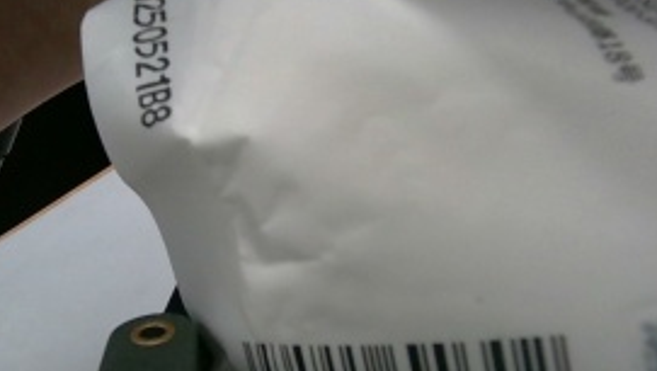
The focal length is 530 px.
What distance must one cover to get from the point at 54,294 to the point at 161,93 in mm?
269

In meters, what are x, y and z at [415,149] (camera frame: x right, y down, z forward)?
(0.011, -0.005, 0.069)

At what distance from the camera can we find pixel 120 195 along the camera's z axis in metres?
0.379

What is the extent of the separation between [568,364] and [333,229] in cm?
3.1

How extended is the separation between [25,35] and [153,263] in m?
0.200

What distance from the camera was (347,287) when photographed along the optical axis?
67 millimetres

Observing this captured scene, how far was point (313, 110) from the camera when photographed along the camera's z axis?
0.073m

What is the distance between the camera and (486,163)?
67 millimetres

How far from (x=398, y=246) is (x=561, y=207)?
1.9 cm

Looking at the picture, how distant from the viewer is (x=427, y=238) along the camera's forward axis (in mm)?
65

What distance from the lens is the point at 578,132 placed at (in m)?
0.065

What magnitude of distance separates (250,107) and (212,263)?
23 mm

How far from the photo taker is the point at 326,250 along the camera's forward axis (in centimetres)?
6.8

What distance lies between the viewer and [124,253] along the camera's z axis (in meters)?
0.313

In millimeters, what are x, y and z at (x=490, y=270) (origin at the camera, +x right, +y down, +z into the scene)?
(19, 10, 62)

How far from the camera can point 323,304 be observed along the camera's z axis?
2.69 inches

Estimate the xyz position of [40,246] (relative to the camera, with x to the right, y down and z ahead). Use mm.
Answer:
(-196, 41, 343)
